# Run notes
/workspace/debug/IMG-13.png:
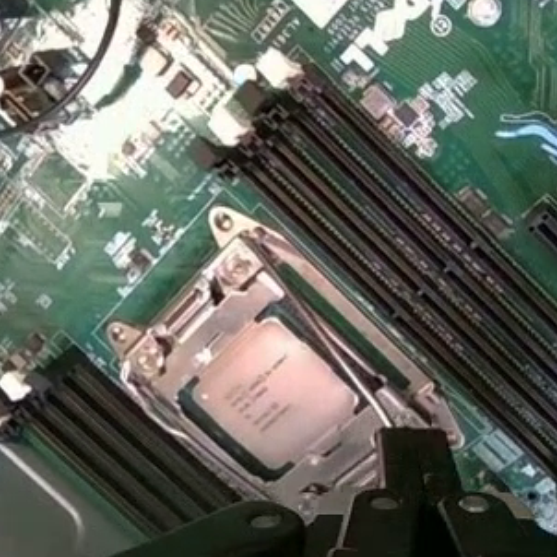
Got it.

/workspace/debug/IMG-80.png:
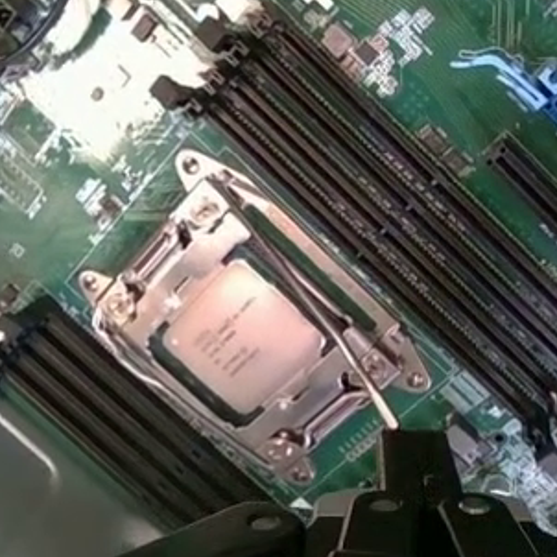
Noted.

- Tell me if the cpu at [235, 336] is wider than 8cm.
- nope
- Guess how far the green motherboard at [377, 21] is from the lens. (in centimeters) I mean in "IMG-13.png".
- 18.6cm, roughly.
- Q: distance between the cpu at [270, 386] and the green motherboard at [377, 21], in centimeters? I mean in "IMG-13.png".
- Just about 11.0cm.
